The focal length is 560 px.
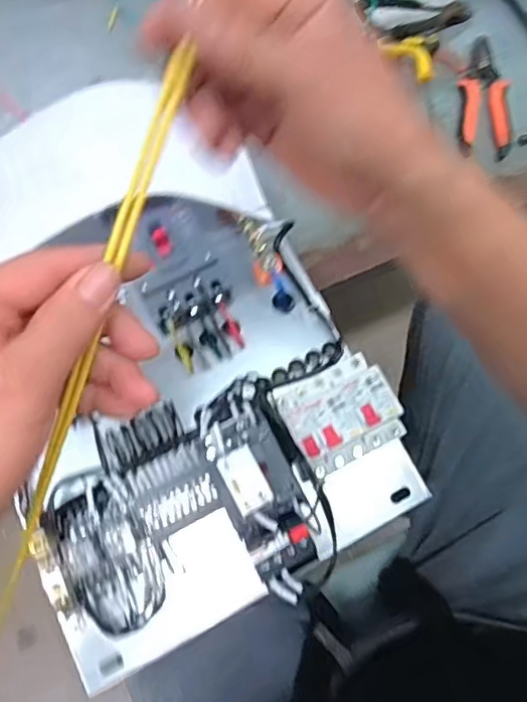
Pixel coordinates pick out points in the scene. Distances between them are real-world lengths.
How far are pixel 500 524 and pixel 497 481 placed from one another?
40 millimetres

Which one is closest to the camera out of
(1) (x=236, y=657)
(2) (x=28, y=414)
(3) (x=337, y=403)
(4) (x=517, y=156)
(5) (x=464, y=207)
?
(2) (x=28, y=414)

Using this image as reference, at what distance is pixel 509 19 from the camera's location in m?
0.654

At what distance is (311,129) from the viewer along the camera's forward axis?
0.238m

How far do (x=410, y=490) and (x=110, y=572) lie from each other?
0.265 m

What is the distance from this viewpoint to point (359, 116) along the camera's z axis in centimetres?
23.2

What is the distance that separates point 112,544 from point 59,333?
29.1 centimetres

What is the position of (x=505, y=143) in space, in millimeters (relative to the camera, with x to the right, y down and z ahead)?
(260, -225, 590)

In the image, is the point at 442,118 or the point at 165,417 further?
the point at 442,118

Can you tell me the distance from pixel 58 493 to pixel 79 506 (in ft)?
0.117

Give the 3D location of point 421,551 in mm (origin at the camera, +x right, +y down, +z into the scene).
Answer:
(155, 194, 571)

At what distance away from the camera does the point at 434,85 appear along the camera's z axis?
61.6cm

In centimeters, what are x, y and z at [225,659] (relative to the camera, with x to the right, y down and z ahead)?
(-3.3, 26.3, 51.0)

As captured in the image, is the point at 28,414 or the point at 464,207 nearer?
the point at 28,414

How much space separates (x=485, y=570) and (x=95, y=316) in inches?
18.19

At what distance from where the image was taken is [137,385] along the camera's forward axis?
266mm

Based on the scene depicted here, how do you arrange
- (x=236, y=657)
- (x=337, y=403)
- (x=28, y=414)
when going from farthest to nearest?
(x=236, y=657) > (x=337, y=403) > (x=28, y=414)

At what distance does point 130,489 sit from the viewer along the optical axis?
47.7cm

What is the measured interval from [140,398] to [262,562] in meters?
0.189

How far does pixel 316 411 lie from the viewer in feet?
1.491

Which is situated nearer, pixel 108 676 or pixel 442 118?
pixel 108 676

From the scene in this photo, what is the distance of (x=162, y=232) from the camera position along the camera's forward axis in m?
0.476

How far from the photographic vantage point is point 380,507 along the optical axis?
0.527m
